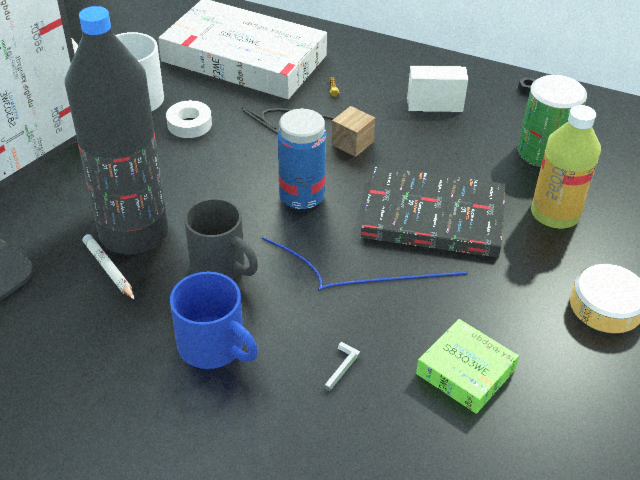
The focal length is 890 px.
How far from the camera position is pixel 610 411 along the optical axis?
3.124 ft

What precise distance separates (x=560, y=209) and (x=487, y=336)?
236mm

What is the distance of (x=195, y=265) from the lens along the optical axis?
42.03 inches

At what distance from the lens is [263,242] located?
112.6 cm

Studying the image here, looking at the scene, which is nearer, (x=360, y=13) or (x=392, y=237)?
(x=392, y=237)

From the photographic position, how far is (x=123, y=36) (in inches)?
51.27

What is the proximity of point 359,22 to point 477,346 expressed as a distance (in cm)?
92.6

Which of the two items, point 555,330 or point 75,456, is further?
point 555,330

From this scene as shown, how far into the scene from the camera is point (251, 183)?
1206mm

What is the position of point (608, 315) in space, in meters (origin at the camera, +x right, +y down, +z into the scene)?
(0.326, 0.085, 1.006)

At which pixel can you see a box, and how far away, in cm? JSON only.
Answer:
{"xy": [437, 88], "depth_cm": 129.8}

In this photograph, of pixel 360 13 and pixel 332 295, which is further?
pixel 360 13

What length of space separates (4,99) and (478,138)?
2.123 ft

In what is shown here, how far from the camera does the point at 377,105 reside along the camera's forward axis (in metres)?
1.337

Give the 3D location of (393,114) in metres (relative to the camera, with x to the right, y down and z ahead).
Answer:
(0.109, -0.186, 1.321)

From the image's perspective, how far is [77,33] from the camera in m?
1.465

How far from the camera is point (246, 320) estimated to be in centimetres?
103.4

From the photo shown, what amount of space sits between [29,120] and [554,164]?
638 mm
